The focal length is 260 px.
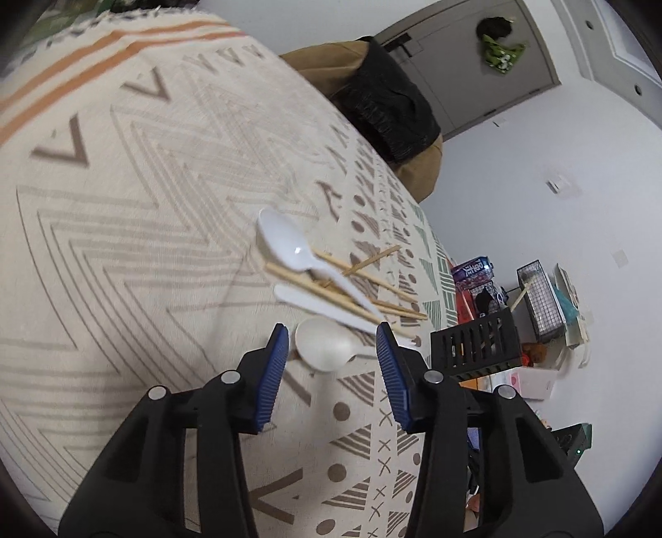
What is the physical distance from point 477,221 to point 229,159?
4.046 ft

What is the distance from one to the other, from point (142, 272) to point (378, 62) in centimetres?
59.6

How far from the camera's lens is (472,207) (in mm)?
1152

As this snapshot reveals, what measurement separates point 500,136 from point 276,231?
1.70 metres

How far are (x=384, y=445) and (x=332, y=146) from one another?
0.34m

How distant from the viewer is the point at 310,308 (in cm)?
17.8

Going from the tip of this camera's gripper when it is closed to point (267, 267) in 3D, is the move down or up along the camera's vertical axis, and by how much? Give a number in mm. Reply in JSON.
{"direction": "up", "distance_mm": 34}

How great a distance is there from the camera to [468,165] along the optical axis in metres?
1.29

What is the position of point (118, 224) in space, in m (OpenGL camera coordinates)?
(-0.106, 0.020, -0.093)

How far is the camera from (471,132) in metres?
1.40

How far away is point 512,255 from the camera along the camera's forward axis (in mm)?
886

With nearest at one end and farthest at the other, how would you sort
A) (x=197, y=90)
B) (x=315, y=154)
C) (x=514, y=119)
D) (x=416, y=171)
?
1. (x=197, y=90)
2. (x=315, y=154)
3. (x=416, y=171)
4. (x=514, y=119)

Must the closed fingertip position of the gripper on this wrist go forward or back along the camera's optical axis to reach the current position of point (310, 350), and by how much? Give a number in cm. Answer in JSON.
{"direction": "forward", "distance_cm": 3.3}

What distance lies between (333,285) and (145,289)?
5.52 inches

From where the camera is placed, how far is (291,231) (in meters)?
0.18

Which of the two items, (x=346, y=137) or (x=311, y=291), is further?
(x=346, y=137)

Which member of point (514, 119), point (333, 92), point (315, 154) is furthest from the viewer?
point (514, 119)

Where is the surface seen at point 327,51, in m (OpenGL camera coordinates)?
(-0.006, 0.453, -0.397)

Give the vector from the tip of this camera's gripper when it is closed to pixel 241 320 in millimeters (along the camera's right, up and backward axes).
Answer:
(-49, 4, -2)

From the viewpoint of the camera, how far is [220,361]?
113mm

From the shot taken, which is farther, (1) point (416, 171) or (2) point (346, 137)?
(1) point (416, 171)

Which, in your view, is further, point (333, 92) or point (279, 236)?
point (333, 92)

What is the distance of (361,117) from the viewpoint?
477mm

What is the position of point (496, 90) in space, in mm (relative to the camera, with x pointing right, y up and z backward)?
(1128, 1187, -1138)

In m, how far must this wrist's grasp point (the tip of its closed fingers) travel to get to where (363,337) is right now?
0.09

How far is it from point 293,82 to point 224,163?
0.26 m

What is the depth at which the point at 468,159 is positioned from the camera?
1.32 meters
